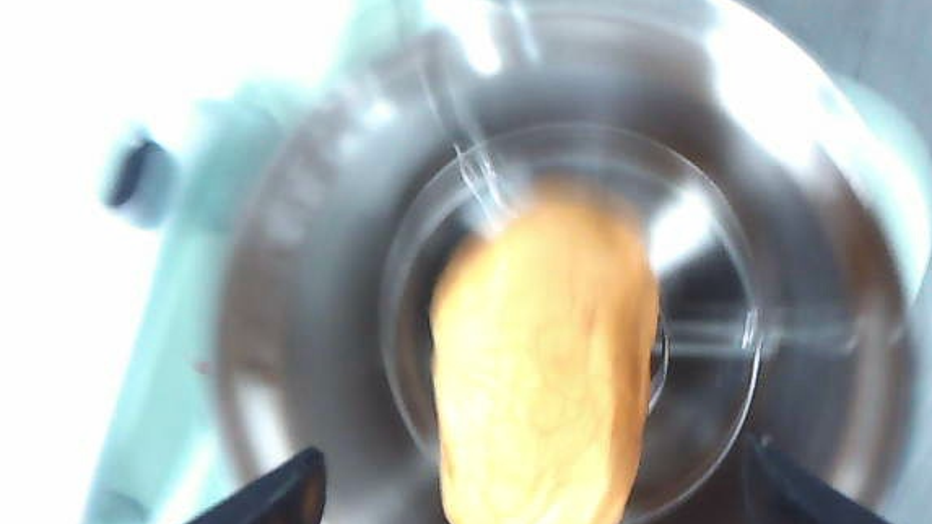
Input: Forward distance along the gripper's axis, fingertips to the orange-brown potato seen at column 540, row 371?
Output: ~1.8 in
